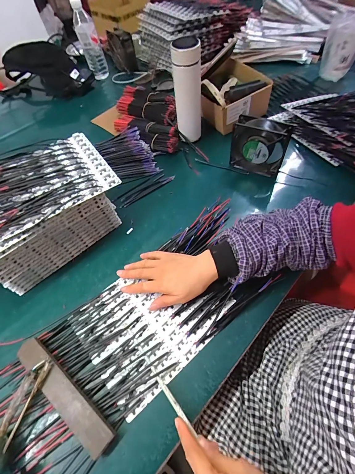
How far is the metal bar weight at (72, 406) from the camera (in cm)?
35.6
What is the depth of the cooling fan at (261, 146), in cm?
56.4
